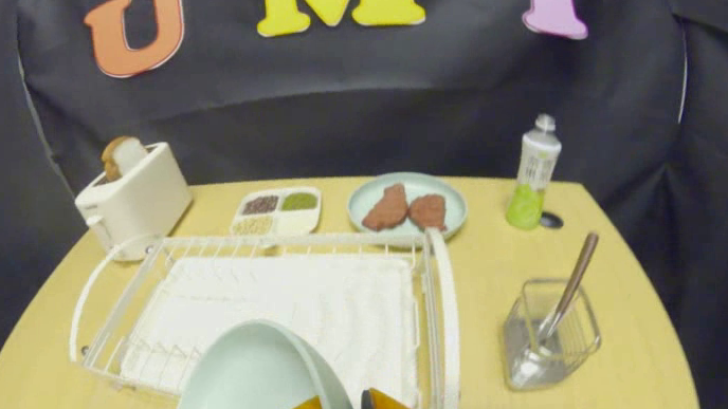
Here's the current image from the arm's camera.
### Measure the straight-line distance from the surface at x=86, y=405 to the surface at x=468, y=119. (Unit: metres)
0.939

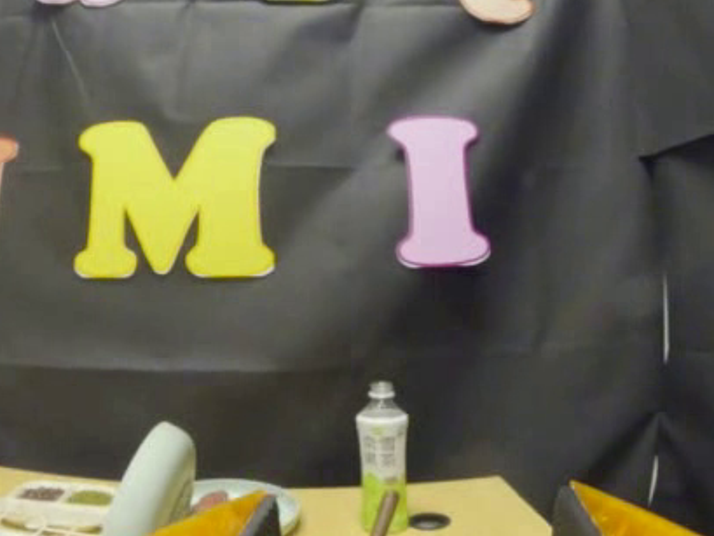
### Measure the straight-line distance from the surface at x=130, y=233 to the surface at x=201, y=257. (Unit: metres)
0.141

